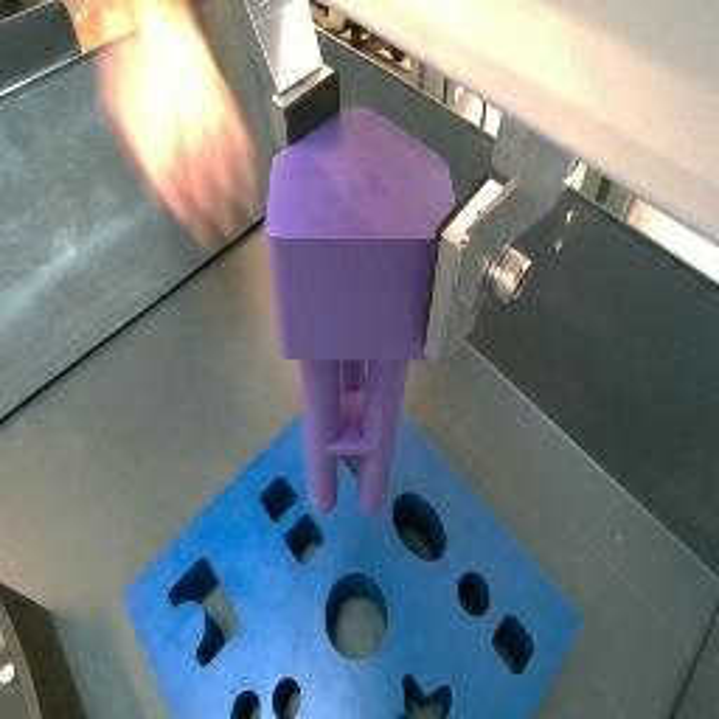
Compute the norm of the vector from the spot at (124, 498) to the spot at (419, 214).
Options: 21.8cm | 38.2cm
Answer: 38.2cm
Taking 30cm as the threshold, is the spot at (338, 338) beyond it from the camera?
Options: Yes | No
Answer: No
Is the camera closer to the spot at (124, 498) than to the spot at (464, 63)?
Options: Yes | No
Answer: No
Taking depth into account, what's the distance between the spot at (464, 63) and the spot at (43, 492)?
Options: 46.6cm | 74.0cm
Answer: 46.6cm
